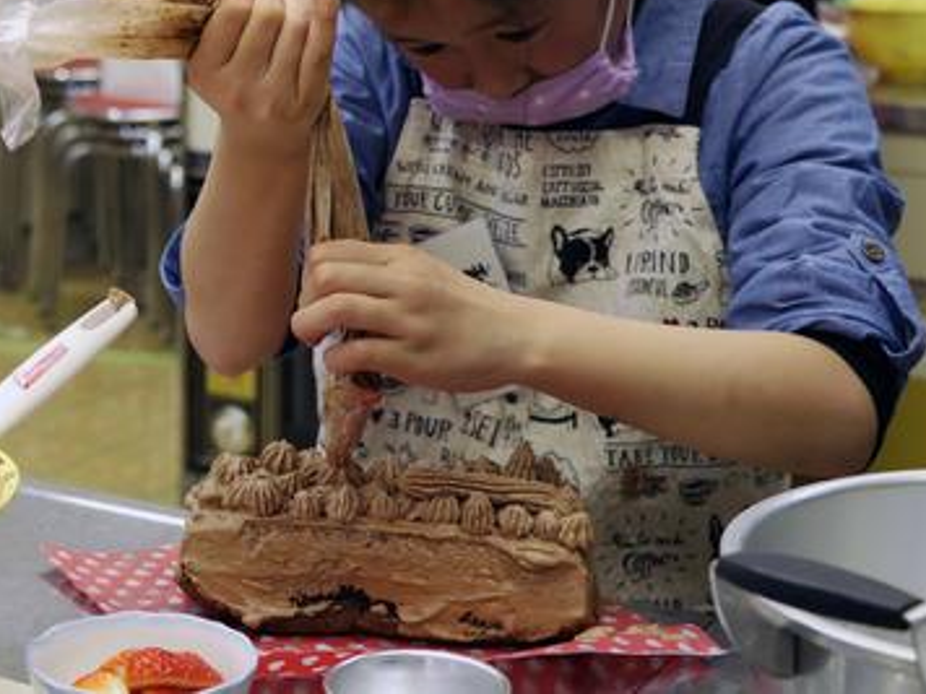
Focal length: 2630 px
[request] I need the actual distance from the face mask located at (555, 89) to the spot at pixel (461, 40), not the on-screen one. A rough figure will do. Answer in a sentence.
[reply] Measured point to point, the face mask located at (555, 89) and the spot at pixel (461, 40) are 0.1 metres apart.
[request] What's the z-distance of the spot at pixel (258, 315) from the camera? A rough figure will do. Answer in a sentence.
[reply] The camera is separated from the spot at pixel (258, 315) by 1.4 metres.
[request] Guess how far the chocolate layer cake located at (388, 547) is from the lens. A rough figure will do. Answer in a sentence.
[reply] As far as I can tell, the chocolate layer cake located at (388, 547) is 1.3 metres from the camera.
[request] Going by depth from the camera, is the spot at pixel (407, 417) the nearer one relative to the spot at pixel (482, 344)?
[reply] No.
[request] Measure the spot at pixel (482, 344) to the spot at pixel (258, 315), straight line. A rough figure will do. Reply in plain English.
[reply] Straight-line distance, the spot at pixel (482, 344) to the spot at pixel (258, 315): 0.2 metres.
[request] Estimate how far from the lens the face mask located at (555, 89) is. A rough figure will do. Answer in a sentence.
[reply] From the viewpoint of this photo, the face mask located at (555, 89) is 1.4 metres away.
